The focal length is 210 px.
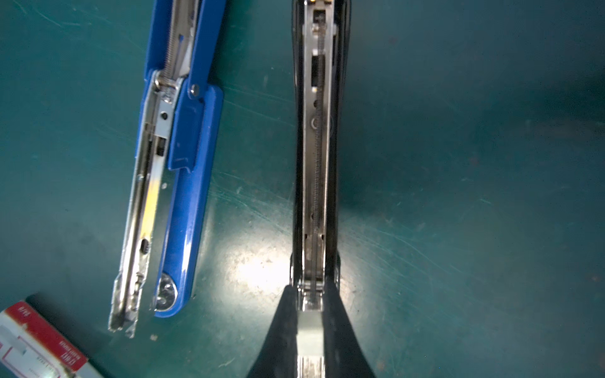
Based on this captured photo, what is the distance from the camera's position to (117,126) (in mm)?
142

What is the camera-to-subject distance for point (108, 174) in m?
0.15

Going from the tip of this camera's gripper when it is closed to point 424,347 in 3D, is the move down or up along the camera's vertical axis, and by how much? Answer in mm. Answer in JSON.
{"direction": "down", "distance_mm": 58}

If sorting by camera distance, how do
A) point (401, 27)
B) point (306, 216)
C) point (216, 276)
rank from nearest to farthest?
point (306, 216) → point (401, 27) → point (216, 276)

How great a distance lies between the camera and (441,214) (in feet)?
0.42

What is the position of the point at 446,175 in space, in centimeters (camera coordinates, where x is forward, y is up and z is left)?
(12.5, -0.2, -8.3)

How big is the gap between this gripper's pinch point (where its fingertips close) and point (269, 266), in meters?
0.06

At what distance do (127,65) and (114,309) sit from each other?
0.451ft

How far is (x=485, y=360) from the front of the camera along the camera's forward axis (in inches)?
5.40

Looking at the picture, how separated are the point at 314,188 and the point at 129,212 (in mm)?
103

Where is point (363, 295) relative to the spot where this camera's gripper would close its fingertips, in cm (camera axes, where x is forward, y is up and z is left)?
(4.5, -2.5, -4.0)

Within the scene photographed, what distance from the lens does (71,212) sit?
154 millimetres

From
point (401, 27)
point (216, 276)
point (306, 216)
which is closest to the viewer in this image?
point (306, 216)

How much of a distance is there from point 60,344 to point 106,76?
195 millimetres

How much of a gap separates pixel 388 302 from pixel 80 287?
0.23 metres

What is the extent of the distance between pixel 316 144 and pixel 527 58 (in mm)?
125

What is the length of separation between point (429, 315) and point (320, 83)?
150mm

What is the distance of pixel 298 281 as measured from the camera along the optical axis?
0.10 meters

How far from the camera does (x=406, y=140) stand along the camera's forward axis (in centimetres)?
12.4

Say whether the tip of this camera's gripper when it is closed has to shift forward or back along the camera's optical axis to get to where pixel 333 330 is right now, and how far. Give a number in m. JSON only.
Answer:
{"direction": "back", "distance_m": 0.028}

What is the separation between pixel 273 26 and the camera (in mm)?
124

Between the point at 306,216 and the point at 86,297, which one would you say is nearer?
the point at 306,216

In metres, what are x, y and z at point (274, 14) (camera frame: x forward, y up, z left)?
(0.123, 0.086, 0.017)

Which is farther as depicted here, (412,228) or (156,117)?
(412,228)

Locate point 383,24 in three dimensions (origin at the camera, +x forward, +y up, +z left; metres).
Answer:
(0.118, 0.077, -0.043)

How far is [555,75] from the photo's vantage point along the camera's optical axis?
0.369ft

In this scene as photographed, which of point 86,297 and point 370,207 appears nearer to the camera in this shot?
point 370,207
